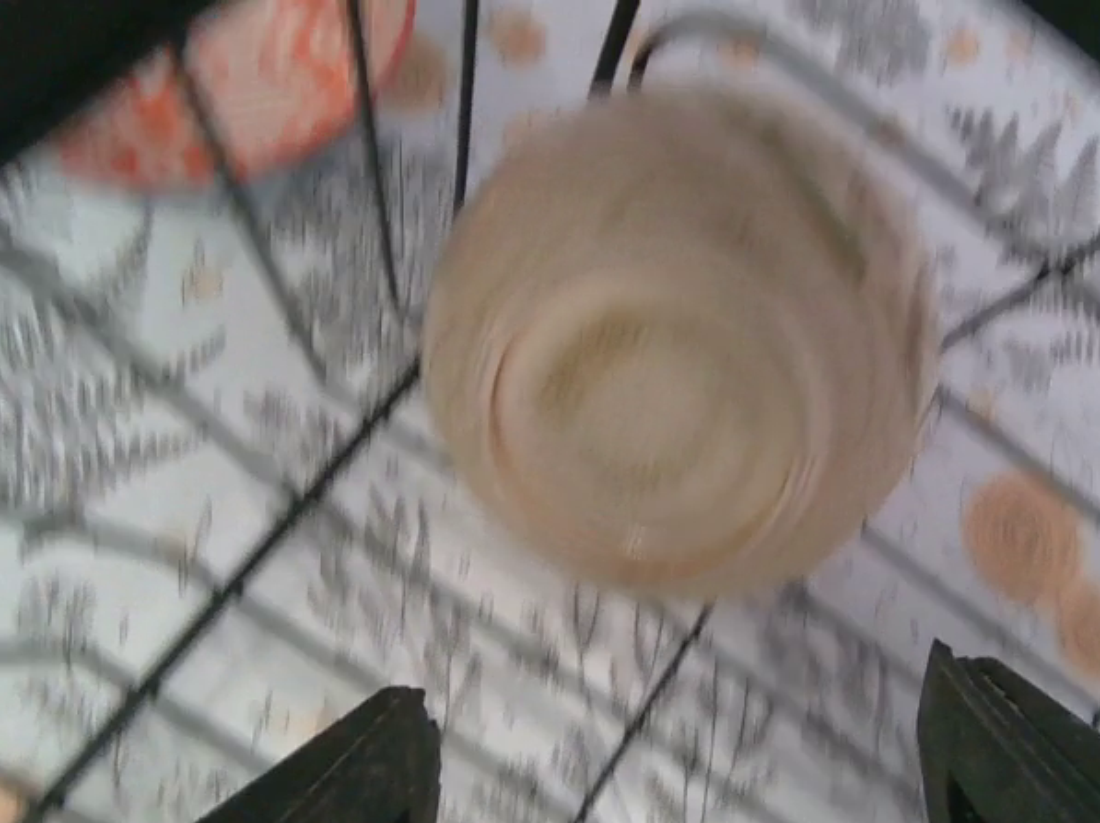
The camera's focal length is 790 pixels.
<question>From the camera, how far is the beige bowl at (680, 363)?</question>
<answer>About 12.8cm.</answer>
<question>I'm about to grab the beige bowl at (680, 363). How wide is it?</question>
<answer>About 9.6cm.</answer>
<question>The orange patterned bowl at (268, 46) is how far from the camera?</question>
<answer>About 22.4cm.</answer>
